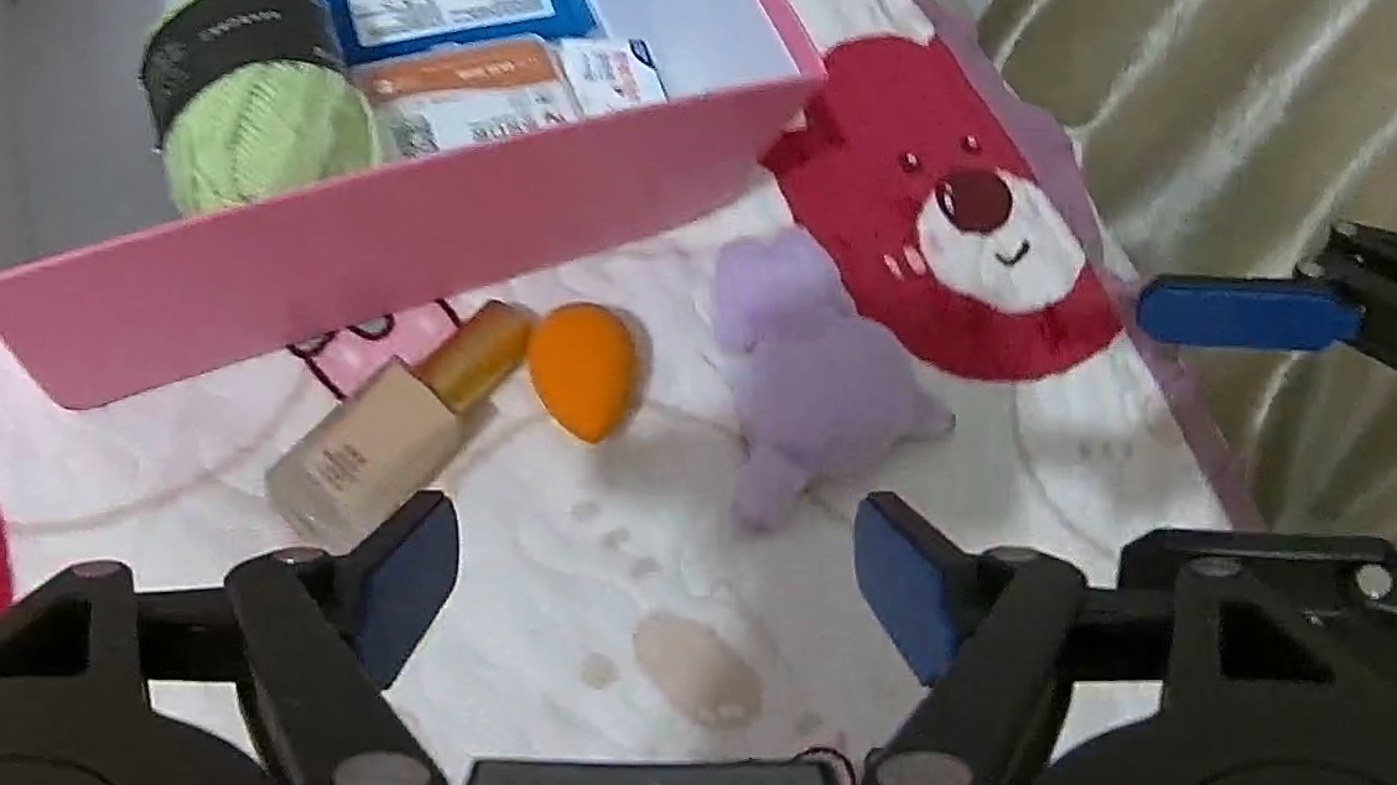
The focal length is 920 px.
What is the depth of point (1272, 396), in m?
0.654
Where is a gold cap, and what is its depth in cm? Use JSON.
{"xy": [477, 355], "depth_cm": 33.4}
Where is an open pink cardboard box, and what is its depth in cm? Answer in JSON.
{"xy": [393, 285], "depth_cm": 31.8}
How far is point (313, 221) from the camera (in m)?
0.250
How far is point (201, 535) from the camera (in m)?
0.292
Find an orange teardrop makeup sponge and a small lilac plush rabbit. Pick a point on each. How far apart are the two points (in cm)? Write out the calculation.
Orange teardrop makeup sponge: at (583, 373), depth ~ 33.3 cm
Small lilac plush rabbit: at (805, 383), depth ~ 39.3 cm
Gap in the image plane ~ 9.1 cm
Depth gap = 39.3 - 33.3 = 6.0 cm
Straight-line distance = sqrt(gap in the image plane**2 + depth gap**2) = sqrt(9.1**2 + 6.0**2) = 10.9 cm
